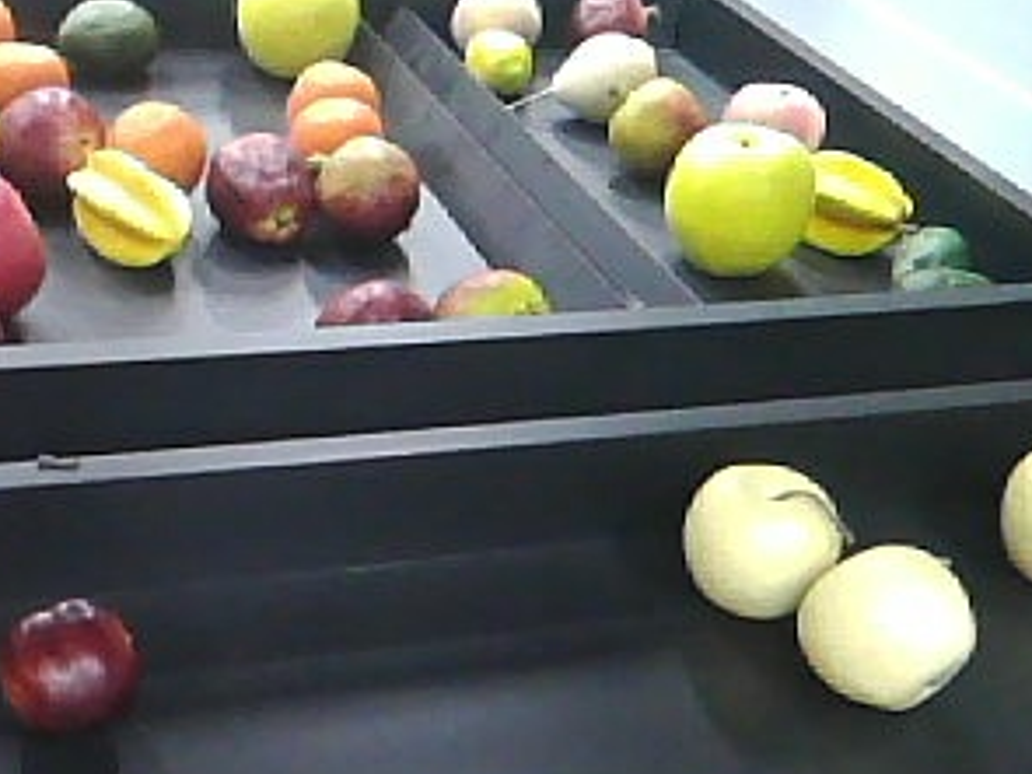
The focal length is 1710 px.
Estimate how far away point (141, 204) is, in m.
1.170
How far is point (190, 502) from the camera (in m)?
0.877
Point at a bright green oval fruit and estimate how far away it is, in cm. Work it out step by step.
Location: (113, 36)
Edges: (57, 38), (159, 38)
Apparent size = 159 - 57 = 102 px
Real size ≈ 8.5 cm
Distance = focal length × real size / apparent size = 1710 × 8.5 / 102 = 142.5 cm
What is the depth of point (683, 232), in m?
1.261
